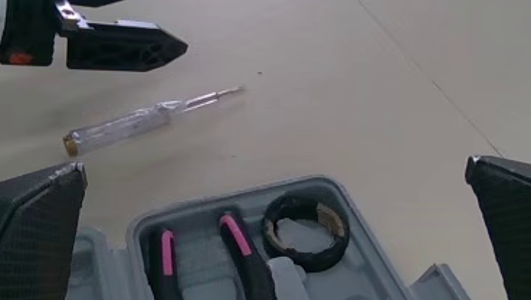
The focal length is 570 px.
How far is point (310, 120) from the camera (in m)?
0.376
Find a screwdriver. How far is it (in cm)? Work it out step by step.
Location: (140, 120)
Endpoints: (64, 147), (242, 88)
Apparent span = √((242 − 64)² + (147 − 88)²) = 188 px
Actual span ≈ 12.9 cm
Depth = focal length × actual span ÷ apparent span = 570 × 12.9 ÷ 188 = 39.1 cm
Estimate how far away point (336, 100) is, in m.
0.393
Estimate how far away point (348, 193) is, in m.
0.300
